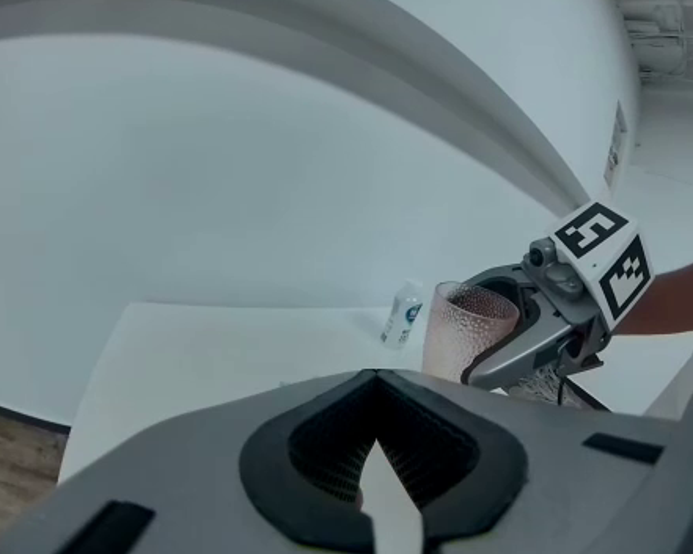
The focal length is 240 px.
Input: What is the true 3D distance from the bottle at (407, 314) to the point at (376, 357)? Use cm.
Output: 12.6
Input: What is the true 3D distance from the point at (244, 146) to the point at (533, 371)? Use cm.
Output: 60.4
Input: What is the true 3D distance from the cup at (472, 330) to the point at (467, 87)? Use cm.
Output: 70.8
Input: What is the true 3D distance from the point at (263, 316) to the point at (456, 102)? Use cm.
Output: 83.2
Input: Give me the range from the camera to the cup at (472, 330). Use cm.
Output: 15.8
